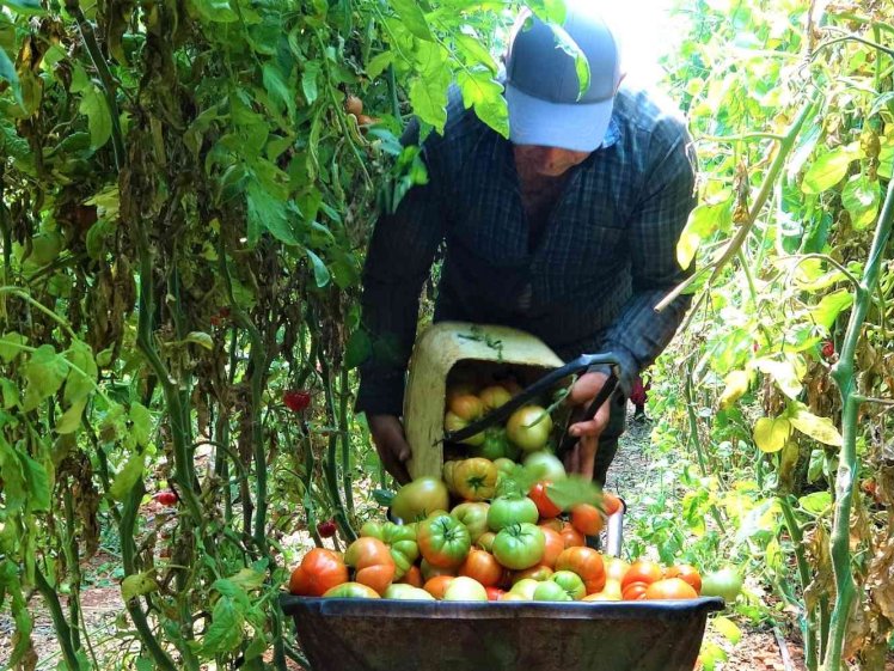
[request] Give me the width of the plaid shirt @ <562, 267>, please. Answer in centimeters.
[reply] Approx. 63 cm
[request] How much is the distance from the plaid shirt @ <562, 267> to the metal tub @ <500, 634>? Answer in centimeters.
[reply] Approx. 91 cm
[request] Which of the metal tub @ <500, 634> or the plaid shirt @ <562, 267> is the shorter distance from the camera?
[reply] The metal tub
